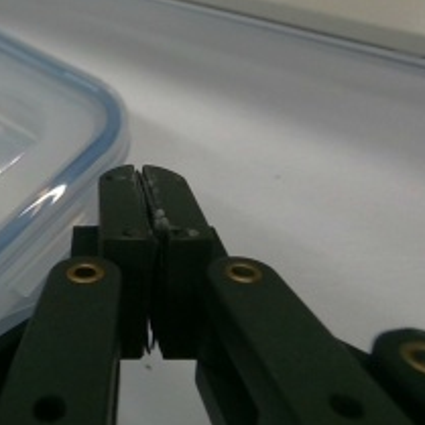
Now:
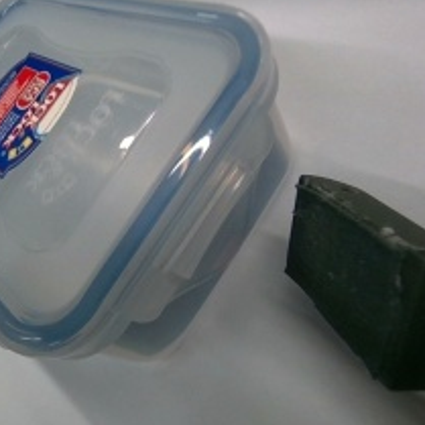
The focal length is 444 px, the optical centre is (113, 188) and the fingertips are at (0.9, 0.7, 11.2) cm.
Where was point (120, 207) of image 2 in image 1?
out of view
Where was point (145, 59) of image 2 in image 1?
[27, 103]
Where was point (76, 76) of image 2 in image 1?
out of view
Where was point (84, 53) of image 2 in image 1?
out of view
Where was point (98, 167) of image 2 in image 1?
out of view
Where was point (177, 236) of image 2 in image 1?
[25, 260]
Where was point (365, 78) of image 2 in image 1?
[190, 164]
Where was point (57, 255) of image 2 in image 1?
out of view
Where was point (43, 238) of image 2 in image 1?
out of view
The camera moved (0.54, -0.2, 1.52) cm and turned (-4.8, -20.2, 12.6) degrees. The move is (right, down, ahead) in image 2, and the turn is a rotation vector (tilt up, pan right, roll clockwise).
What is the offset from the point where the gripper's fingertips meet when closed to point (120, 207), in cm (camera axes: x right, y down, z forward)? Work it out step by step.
Same point in image 1: out of view, so can't triangulate
Depth by eye ≈ 9.6 cm
Right of the camera = (x − centre x) × depth ÷ focal length = (120 − 113) × 9.6 ÷ 444 = 0.2 cm
Down from the camera = (y − centre y) × depth ÷ focal length = (207 − 188) × 9.6 ÷ 444 = 0.4 cm
From the fingertips = (right, down, depth) − fingertips = (0.2, 0.4, 9.6) − (0.9, 0.7, 11.2) = (-0.7, -0.3, -1.6) cm
If I closed now, would that point be between the fingertips? yes
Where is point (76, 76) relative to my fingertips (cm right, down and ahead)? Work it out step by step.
Same point in image 1: out of view, so can't triangulate
Depth by eye ≈ 12.1 cm
Right of the camera = (x − centre x) × depth ÷ focal length = (76 − 113) × 12.1 ÷ 444 = -1.0 cm
Down from the camera = (y − centre y) × depth ÷ focal length = (76 − 188) × 12.1 ÷ 444 = -3.1 cm
From the fingertips = (right, down, depth) − fingertips = (-1.0, -3.1, 12.1) − (0.9, 0.7, 11.2) = (-1.9, -3.8, 0.9) cm
If I closed now, would that point be between the fingertips? no
